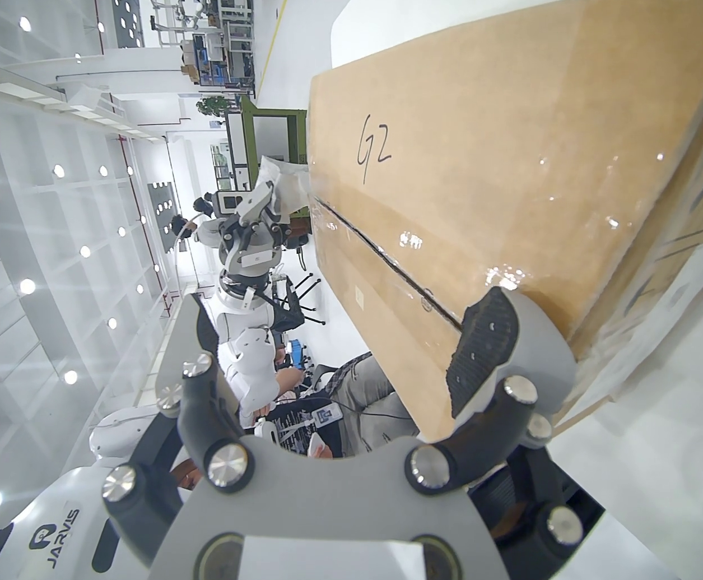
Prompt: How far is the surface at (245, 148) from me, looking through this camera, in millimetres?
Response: 1543 mm.

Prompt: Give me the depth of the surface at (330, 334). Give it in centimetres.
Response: 322.6 cm.

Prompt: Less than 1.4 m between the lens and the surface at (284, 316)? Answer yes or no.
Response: No.

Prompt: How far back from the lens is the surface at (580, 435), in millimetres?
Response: 248 mm.

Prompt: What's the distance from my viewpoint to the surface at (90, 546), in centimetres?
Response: 27.7 cm.

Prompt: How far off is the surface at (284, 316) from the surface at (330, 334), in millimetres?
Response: 576 mm.

